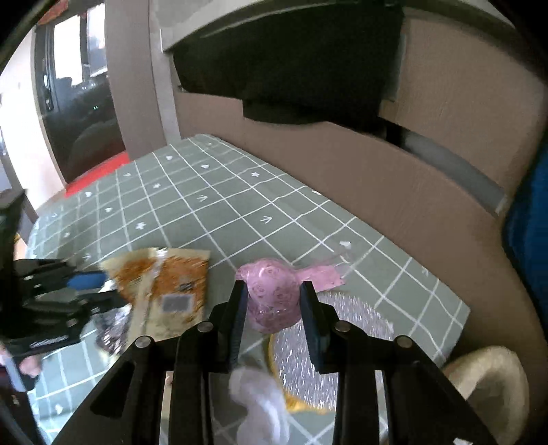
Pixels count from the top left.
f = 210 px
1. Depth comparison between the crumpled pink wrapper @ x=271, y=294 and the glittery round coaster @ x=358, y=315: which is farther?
The glittery round coaster.
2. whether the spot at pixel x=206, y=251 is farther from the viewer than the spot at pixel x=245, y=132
No.
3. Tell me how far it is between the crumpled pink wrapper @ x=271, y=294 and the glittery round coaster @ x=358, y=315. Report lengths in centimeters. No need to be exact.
Approximately 10 centimeters.
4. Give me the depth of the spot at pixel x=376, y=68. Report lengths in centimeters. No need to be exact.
Approximately 14 centimeters.
